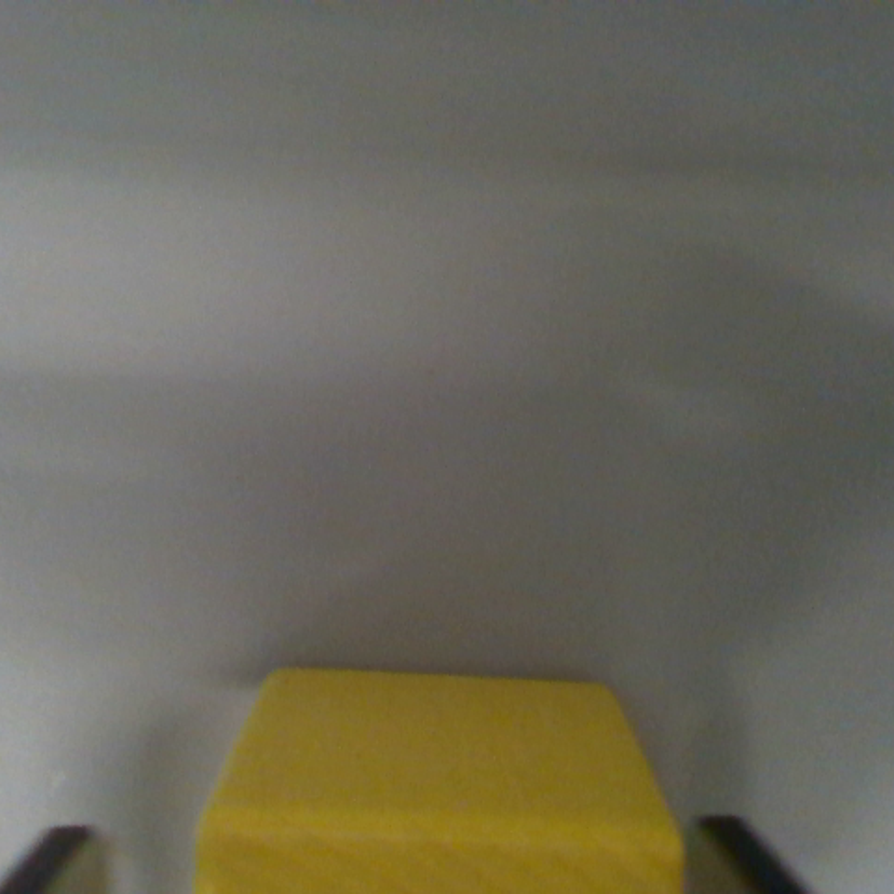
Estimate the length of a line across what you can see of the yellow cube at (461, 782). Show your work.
True size ≈ 4.1 cm
Edges: (218, 782), (654, 782)
Apparent size = 654 - 218 = 436 px
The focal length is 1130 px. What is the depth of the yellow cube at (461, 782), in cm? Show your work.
Distance = focal length * true size / apparent size = 1130 * 4.1 / 436 = 10.6 cm
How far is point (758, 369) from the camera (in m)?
0.132
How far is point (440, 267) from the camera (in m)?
0.131
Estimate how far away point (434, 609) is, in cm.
13.8
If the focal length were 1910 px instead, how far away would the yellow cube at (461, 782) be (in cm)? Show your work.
Distance = focal length * true size / apparent size = 1910 * 4.1 / 436 = 18.0 cm
